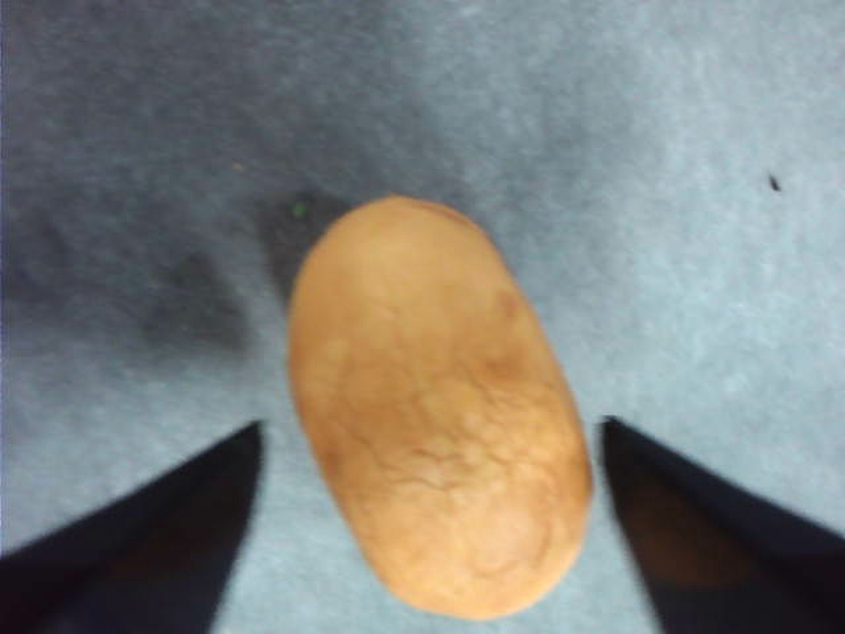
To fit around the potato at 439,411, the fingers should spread 51 mm.
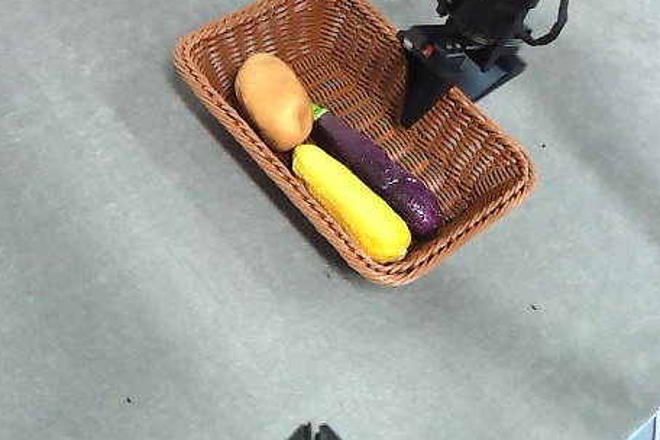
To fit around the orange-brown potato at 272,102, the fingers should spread 56 mm.
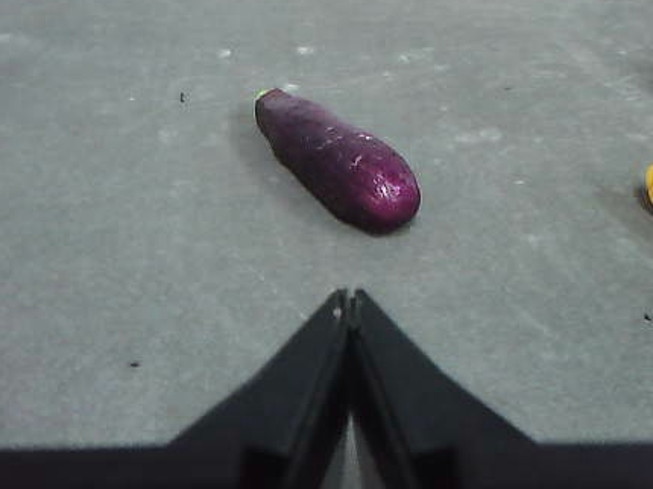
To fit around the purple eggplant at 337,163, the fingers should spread 42 mm.
